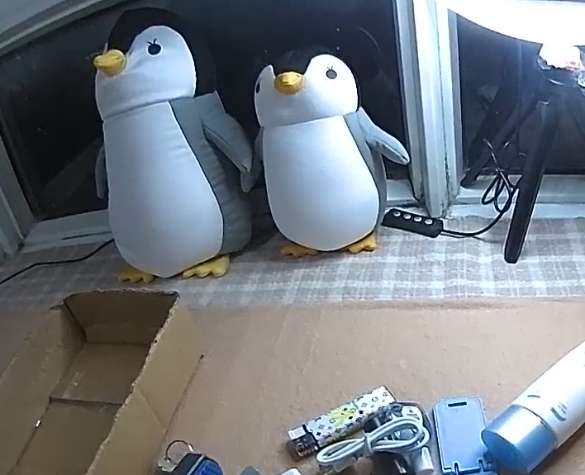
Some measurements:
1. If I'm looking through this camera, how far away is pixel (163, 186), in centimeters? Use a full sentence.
Relative to the camera, pixel (163, 186) sits at a depth of 52.4 cm.
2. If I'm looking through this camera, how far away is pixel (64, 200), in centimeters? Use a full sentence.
Relative to the camera, pixel (64, 200) sits at a depth of 78.7 cm.
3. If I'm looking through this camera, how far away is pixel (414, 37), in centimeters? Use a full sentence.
Relative to the camera, pixel (414, 37) sits at a depth of 46.8 cm.
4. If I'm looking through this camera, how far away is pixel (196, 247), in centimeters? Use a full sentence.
Relative to the camera, pixel (196, 247) sits at a depth of 55.2 cm.
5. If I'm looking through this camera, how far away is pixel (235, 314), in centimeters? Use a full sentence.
Relative to the camera, pixel (235, 314) sits at a depth of 49.2 cm.
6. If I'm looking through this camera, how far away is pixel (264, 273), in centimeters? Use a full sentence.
Relative to the camera, pixel (264, 273) sits at a depth of 54.6 cm.
